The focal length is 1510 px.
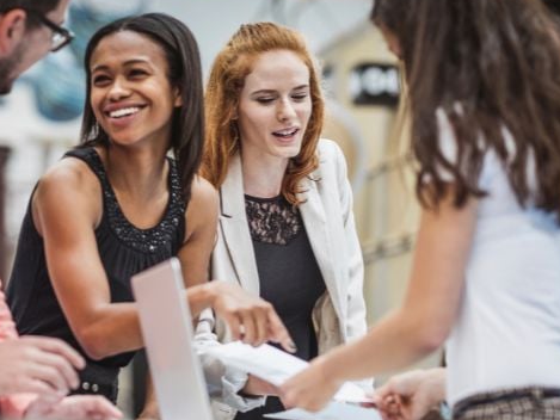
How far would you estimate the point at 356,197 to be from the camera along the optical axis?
11960 millimetres

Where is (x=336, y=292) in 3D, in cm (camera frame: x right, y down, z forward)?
(13, 19, 352)

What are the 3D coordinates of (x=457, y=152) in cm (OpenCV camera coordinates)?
(25, -8, 208)

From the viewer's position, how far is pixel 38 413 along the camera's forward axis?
246 cm

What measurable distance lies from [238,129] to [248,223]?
0.90 feet

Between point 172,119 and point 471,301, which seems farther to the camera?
point 172,119

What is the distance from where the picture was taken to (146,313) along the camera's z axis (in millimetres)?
2192

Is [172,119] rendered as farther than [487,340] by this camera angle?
Yes

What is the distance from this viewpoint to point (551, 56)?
7.22 ft

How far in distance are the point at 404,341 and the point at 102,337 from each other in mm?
767

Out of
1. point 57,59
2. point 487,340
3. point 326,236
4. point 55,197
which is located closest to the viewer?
point 487,340

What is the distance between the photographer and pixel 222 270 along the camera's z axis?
3425mm

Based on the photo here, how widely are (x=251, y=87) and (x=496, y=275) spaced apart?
166 centimetres

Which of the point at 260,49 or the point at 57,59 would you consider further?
the point at 57,59

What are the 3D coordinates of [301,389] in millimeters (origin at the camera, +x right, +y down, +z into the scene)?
(33, 272, 2286)

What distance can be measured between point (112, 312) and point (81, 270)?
4.4 inches

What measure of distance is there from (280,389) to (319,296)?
1069 mm

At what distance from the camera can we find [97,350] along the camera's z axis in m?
2.72

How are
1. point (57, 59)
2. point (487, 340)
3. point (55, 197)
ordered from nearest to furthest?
1. point (487, 340)
2. point (55, 197)
3. point (57, 59)

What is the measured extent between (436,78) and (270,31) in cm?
160

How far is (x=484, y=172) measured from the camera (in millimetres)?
2083

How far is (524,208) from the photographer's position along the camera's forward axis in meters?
2.10

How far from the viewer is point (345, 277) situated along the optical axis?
357cm
